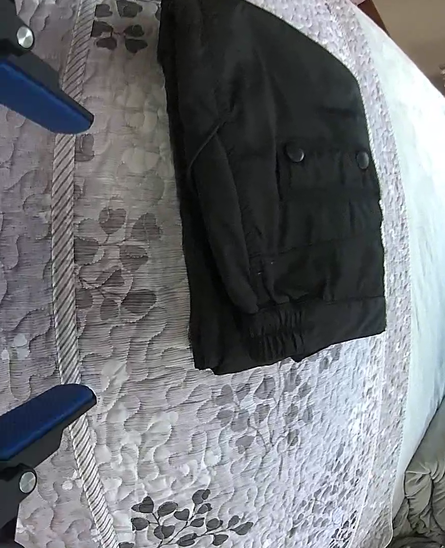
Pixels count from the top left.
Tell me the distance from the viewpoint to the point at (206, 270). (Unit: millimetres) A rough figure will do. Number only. 230
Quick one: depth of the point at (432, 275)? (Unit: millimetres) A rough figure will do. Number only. 674
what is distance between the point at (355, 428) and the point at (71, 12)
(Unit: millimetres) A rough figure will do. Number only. 649
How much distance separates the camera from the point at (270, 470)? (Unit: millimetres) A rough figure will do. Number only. 309
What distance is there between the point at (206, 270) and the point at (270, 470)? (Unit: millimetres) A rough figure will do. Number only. 252
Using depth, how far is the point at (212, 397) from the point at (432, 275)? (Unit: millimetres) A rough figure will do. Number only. 691
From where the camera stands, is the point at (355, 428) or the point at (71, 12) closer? point at (71, 12)
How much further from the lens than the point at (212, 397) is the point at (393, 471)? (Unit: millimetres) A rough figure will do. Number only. 297
